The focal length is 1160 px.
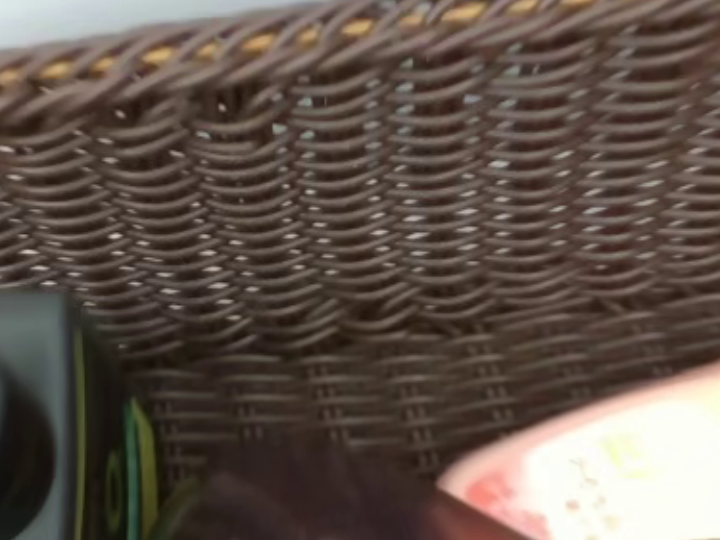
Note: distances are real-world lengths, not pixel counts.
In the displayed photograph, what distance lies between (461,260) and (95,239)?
0.338 feet

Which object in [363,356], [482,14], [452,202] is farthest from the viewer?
[363,356]

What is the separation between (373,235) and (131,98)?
0.280ft

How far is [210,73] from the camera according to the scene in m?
0.249

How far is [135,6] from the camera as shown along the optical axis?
0.343 m

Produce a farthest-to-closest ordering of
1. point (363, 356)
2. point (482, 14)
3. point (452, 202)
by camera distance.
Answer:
point (363, 356) > point (452, 202) > point (482, 14)

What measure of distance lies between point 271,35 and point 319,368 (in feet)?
0.388

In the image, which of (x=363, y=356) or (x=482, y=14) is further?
(x=363, y=356)

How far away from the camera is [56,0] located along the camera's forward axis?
33.7 cm

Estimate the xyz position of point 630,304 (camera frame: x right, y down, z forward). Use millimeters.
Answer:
(79, 10, 350)

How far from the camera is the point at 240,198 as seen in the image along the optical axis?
0.280 m

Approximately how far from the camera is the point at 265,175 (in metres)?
0.274

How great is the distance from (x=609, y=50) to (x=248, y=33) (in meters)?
0.083

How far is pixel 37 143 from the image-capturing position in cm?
25.8

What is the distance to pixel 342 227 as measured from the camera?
303 mm

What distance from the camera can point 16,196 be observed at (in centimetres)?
26.6

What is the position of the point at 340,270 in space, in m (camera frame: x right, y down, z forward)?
(-0.005, 0.000, 0.320)

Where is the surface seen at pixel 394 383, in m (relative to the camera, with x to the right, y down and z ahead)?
(0.010, 0.033, 0.337)

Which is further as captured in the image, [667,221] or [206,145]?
[667,221]

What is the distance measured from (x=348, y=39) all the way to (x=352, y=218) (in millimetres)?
57

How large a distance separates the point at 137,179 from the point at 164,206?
0.011m

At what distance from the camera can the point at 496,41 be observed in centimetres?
26.1
